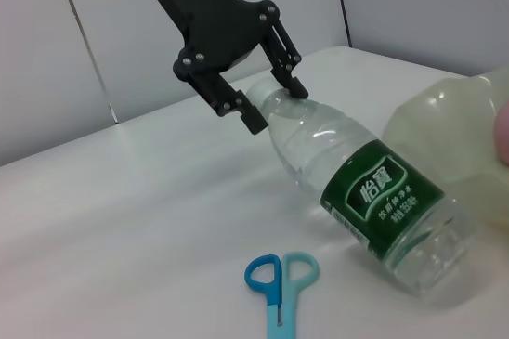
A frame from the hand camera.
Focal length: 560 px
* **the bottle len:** 189 mm
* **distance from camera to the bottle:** 336 mm
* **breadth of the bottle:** 56 mm
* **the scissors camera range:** 386 mm
